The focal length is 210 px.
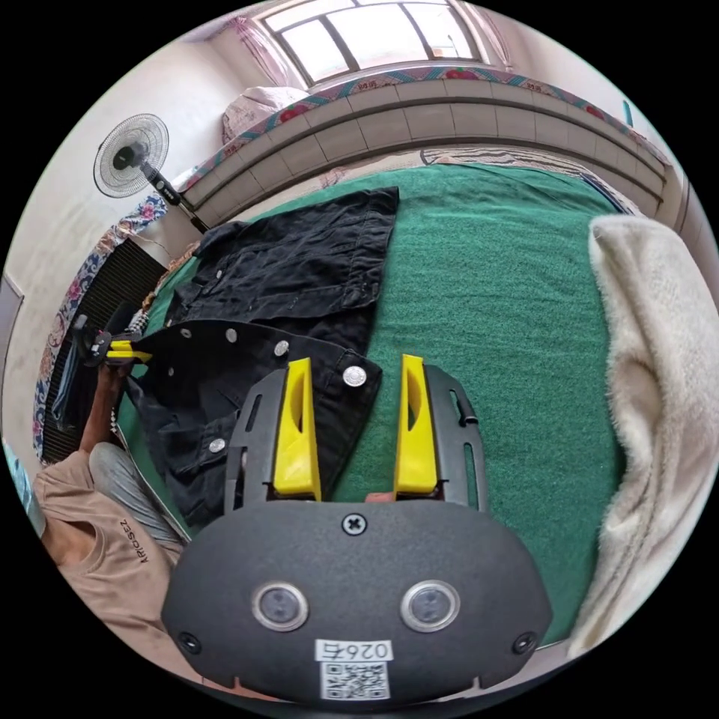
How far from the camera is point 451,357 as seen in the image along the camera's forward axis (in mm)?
157

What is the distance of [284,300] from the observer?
24.2cm

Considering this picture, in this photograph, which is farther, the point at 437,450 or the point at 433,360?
the point at 433,360

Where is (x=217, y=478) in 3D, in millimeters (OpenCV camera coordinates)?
(-128, 101, 148)

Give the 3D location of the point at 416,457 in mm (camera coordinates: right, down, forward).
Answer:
(20, 32, 67)

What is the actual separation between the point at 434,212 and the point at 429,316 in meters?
0.186

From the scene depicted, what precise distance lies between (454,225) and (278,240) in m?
0.299

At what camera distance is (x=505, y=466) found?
4.51 inches

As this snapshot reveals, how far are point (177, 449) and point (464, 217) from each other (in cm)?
43.9

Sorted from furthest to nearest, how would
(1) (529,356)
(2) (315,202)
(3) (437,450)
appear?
(2) (315,202)
(1) (529,356)
(3) (437,450)

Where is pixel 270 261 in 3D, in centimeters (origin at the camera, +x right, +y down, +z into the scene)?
(-14.7, -17.3, 30.6)

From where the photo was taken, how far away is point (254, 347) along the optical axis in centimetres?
22.2

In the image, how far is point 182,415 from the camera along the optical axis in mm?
235

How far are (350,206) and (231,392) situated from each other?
12.69 inches

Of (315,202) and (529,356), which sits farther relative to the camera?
(315,202)

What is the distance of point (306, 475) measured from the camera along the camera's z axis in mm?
62

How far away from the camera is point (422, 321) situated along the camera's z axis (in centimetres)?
17.8

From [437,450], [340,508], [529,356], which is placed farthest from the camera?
[529,356]

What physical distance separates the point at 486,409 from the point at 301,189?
0.699 m

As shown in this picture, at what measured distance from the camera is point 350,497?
140 mm

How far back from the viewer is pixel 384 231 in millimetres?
227

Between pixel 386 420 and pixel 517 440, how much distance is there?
0.325 feet

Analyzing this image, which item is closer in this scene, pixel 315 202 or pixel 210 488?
pixel 210 488
